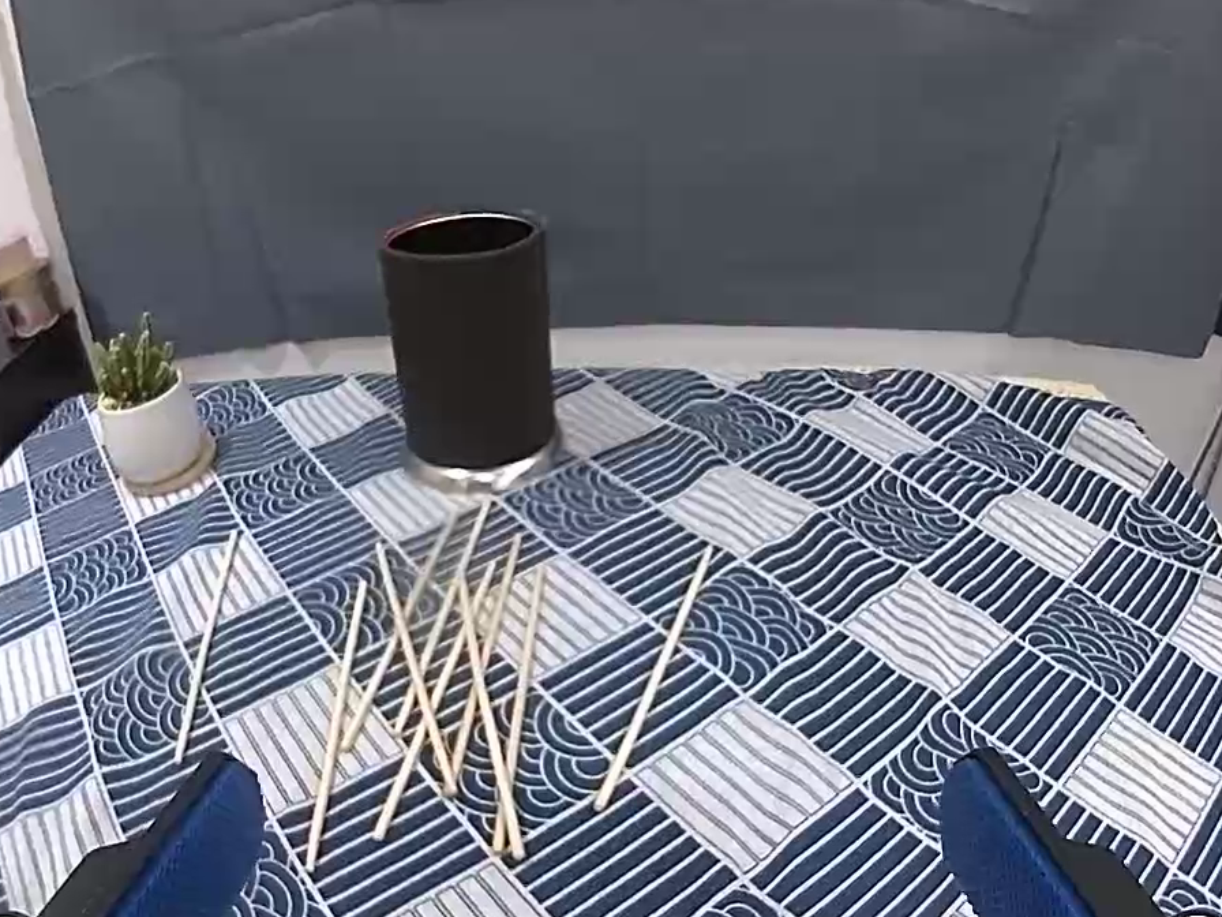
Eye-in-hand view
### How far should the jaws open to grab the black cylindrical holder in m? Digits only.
0.100

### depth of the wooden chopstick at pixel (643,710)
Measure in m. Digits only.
0.401

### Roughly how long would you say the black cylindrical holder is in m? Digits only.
0.193

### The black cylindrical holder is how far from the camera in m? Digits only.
0.480

